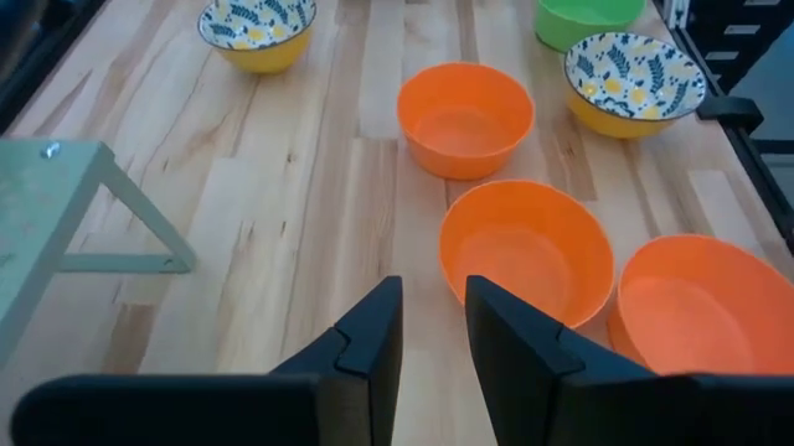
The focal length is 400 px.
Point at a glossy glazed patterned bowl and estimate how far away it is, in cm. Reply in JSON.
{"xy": [257, 30], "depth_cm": 46.3}
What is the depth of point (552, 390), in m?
0.059
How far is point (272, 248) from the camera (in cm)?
33.0
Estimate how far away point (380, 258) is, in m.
0.323
